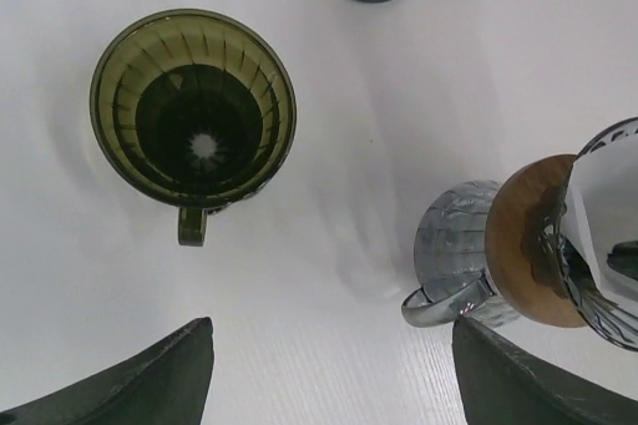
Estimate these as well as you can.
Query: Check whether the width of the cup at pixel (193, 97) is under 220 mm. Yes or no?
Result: yes
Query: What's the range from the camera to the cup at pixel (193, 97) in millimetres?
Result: 305 mm
